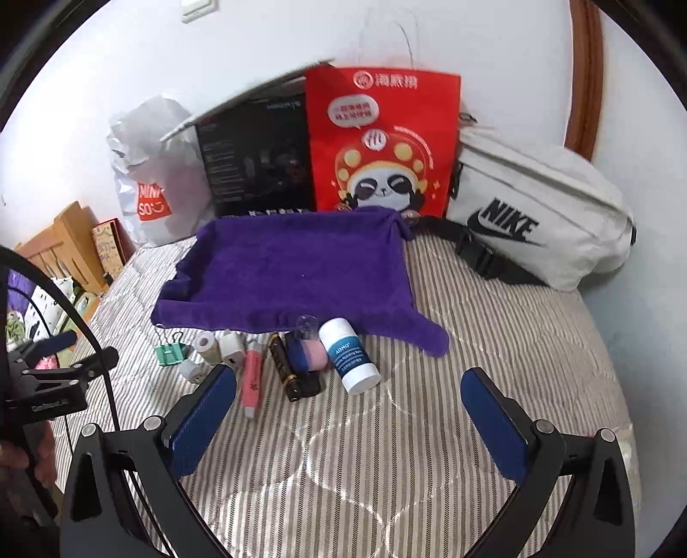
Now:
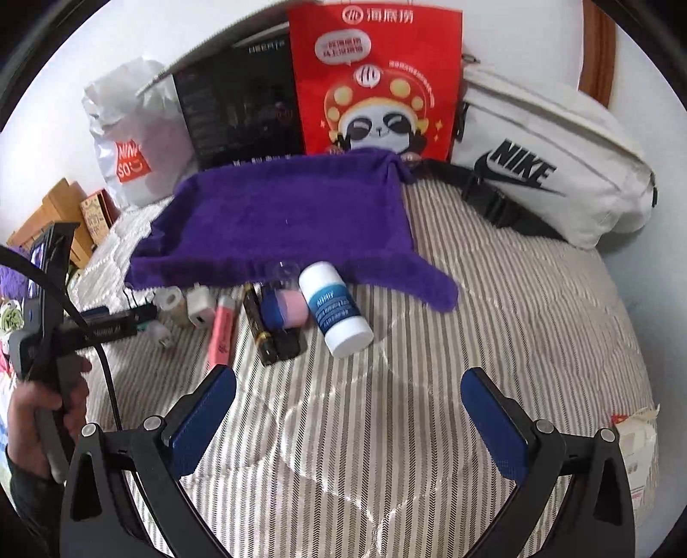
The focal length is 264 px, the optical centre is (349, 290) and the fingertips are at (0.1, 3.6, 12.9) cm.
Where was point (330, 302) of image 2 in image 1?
[346, 351]
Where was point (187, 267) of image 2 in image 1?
[212, 311]
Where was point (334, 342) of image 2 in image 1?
[350, 384]
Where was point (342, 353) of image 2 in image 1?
[355, 391]
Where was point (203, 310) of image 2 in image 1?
[234, 353]
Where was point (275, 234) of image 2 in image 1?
[289, 285]
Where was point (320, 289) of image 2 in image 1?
[338, 340]
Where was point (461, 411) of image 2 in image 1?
[451, 436]
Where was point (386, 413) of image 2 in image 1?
[391, 437]
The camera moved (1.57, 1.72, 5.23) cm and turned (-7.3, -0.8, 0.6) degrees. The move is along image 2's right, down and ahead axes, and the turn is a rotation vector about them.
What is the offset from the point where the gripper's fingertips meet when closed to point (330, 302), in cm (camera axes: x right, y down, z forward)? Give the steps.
Match in image 1: (346, 351)
Lens distortion: small
Corrected for the turn = (346, 351) rotated by (7.3, 0.8, -0.6) degrees = (350, 316)
Disparity in x = 350 − 330 = 20 px
Pixels from centre = 350 − 349 = 1 px
Depth = (focal length × move right − pixels from centre × move ahead) ÷ disparity = (264 × 1.57 − 1 × 5.23) ÷ 20 = (414.48 − 5.23) ÷ 20 = 409.25 ÷ 20 = 20.5 cm
Right of the camera = (x − centre x) × depth ÷ focal length = (330 − 349) × 20.5 ÷ 264 = -1.5 cm
Down from the camera = (y − centre y) × depth ÷ focal length = (302 − 290) × 20.5 ÷ 264 = 0.9 cm
Offset = (right, down, depth) − fingertips = (-1.5, 0.9, 20.5) − (0.1, 3.6, 12.9) = (-1.6, -2.7, 7.6) cm
Would closing now pinch that exact spot? no
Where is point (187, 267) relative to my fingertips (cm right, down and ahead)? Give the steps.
Match in image 1: (212, 311)
Lens distortion: too large to triangulate
Estimated depth ≈ 24.1 cm
Right of the camera ≈ -17.2 cm
Down from the camera ≈ -2.5 cm
Offset = (right, down, depth) − fingertips = (-17.2, -2.5, 24.1) − (0.1, 3.6, 12.9) = (-17.3, -6.1, 11.2) cm
Would closing now pinch that exact spot? no
